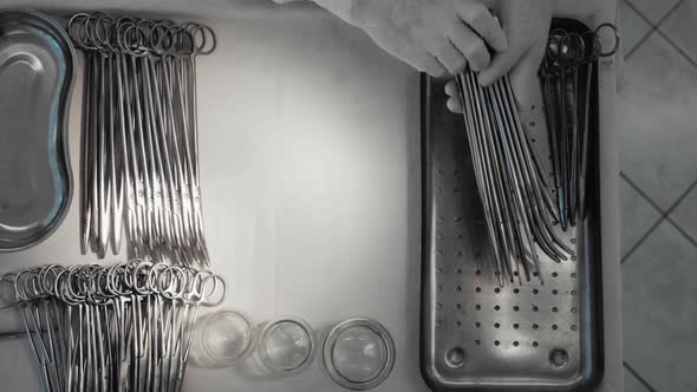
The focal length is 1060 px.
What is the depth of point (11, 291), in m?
1.029
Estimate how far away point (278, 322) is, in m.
1.004
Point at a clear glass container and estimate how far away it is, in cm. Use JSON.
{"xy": [222, 339], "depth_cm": 100.7}
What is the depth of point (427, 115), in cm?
105.2
